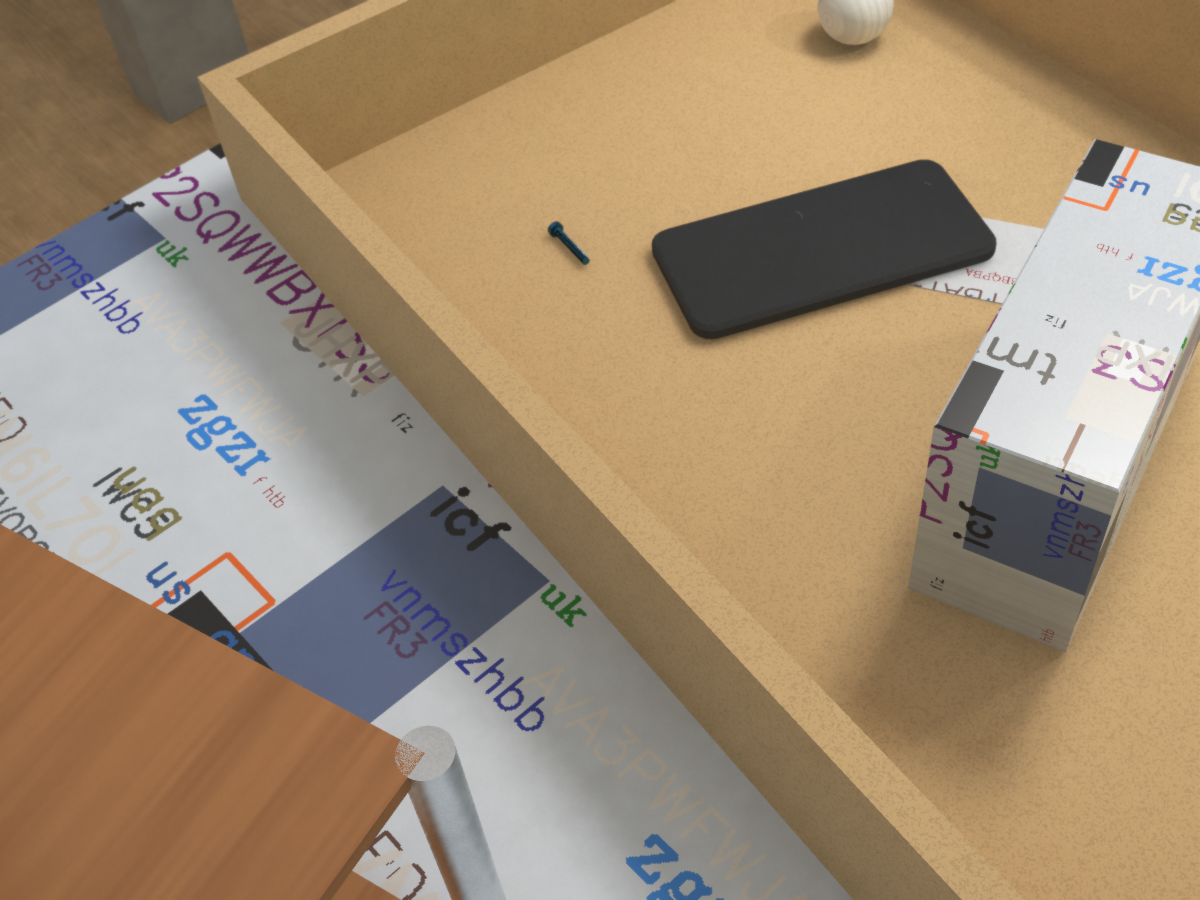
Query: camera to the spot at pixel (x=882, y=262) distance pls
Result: The spot at pixel (x=882, y=262) appears at a camera distance of 0.646 metres.
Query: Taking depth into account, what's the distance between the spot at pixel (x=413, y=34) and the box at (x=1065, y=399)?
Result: The real-world distance between the spot at pixel (x=413, y=34) and the box at (x=1065, y=399) is approximately 0.397 metres.
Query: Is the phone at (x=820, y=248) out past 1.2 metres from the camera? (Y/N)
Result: N
